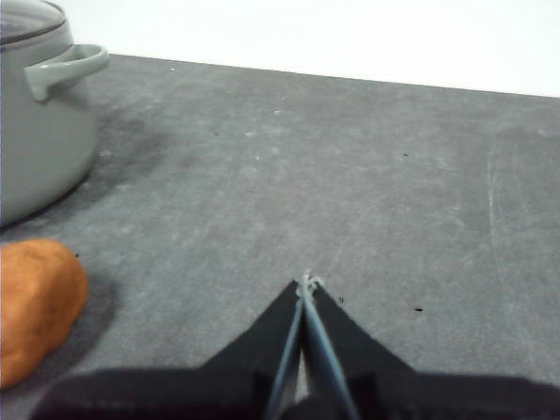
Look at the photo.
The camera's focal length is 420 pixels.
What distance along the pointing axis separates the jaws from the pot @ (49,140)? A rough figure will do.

20 centimetres

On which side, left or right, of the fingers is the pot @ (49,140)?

Left

